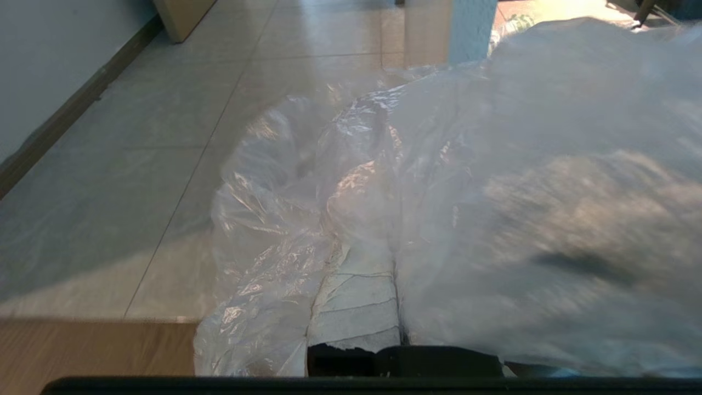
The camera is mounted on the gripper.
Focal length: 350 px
estimated depth of the spot at (78, 111) = 55.2 in
viewer distance to the spot at (98, 221) = 40.2 in
depth to the spot at (48, 370) = 29.3 in
the spot at (167, 171) depth = 45.3 in
